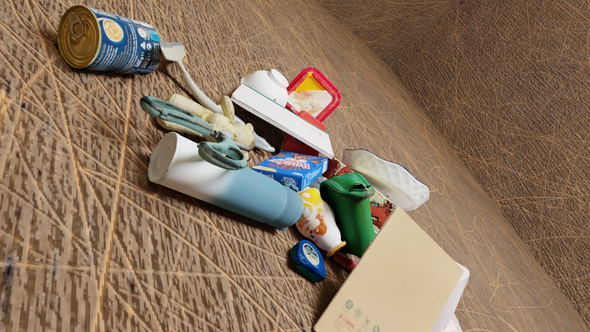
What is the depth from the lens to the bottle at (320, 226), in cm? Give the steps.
Opposite edges: (298, 192), (339, 250)
Actual size across the line of sight: about 11.1 cm
Size in pixels = sqrt((339 - 298)^2 + (250 - 192)^2) = 71 px
Focal length: about 420 px
Depth = focal length * actual size / size in pixels = 420 * 11.1 / 71 = 65.7 cm
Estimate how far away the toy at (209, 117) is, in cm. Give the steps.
Opposite edges: (156, 120), (255, 140)
Actual size across the line of sight: about 15.0 cm
Size in pixels = sqrt((255 - 156)^2 + (140 - 120)^2) = 101 px
Depth = focal length * actual size / size in pixels = 420 * 15.0 / 101 = 62.4 cm
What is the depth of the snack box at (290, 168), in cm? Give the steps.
Opposite edges: (255, 165), (320, 175)
Actual size across the line of sight: about 11.0 cm
Size in pixels = sqrt((320 - 255)^2 + (175 - 165)^2) = 66 px
Depth = focal length * actual size / size in pixels = 420 * 11.0 / 66 = 70.0 cm
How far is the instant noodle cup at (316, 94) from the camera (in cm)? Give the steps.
Opposite edges: (293, 79), (328, 115)
Actual size across the line of sight: about 12.2 cm
Size in pixels = sqrt((328 - 293)^2 + (115 - 79)^2) = 50 px
Depth = focal length * actual size / size in pixels = 420 * 12.2 / 50 = 102.5 cm
